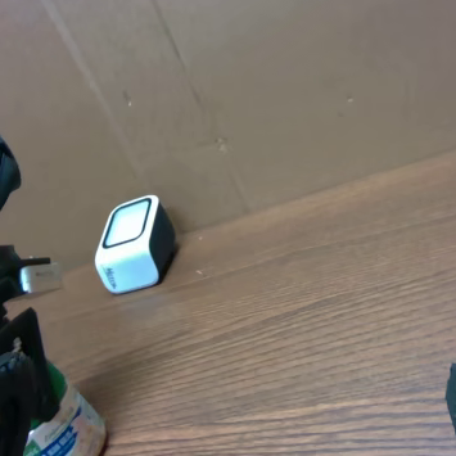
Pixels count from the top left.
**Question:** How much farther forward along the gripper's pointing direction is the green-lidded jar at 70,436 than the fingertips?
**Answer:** 5.7in

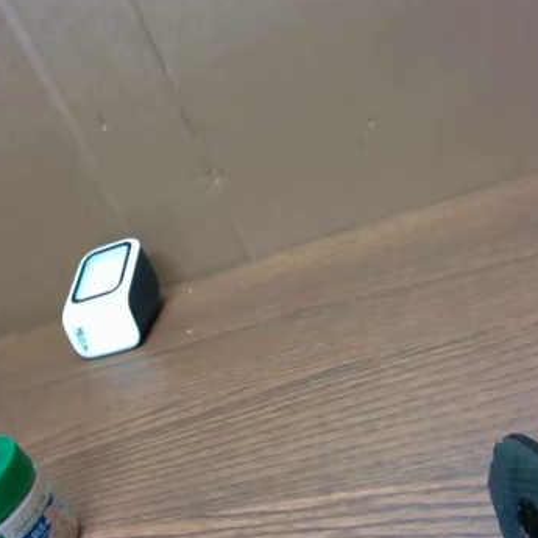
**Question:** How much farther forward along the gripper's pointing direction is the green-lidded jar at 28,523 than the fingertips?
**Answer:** 5.7in

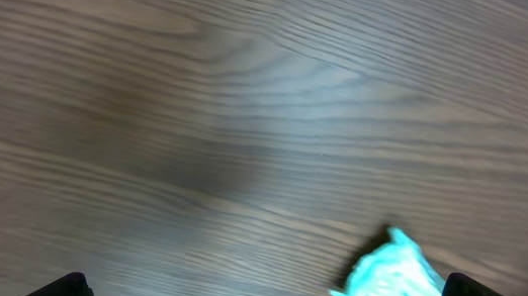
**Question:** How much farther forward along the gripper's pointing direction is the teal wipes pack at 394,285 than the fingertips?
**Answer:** 5.4in

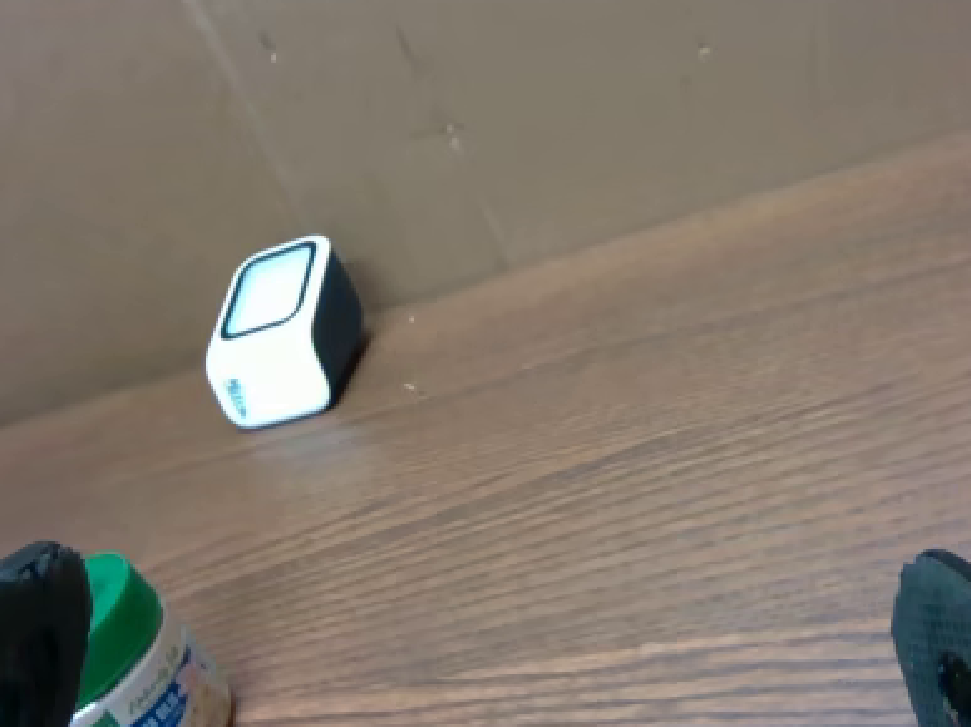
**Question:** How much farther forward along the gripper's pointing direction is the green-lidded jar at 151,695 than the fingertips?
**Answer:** 5.7in

